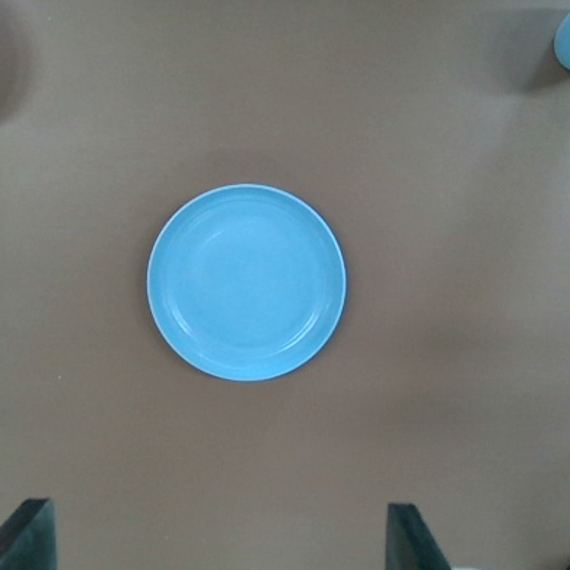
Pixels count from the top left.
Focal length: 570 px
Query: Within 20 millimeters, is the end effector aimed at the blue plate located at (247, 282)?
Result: nope
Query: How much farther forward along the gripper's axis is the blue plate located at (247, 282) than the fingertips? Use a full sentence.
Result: The fingertips would draw even with the blue plate located at (247, 282) after a forward move of 42.9 centimeters.
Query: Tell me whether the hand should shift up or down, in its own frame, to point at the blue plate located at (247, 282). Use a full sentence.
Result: For pointing at the blue plate located at (247, 282), the required vertical shift in gripper coordinates is up.
